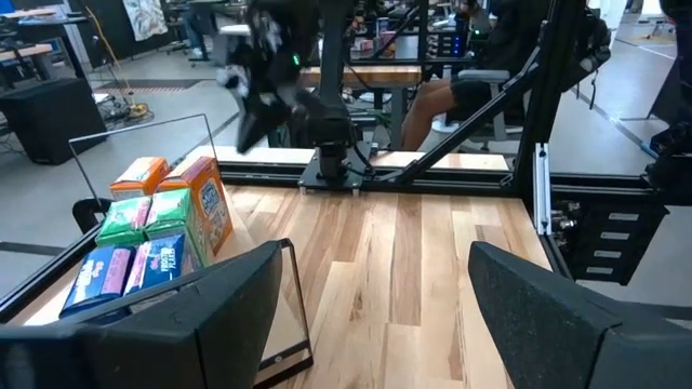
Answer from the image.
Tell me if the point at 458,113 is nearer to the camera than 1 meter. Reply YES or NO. NO
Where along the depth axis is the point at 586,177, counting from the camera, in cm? Depth: 66.8 centimeters.
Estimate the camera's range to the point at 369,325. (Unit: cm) It's 43.5 centimeters away.
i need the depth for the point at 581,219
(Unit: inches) Somewhere near 25.7 inches.
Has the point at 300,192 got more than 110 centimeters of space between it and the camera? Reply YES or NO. NO
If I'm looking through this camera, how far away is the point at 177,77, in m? I'd estimate 5.090 meters.
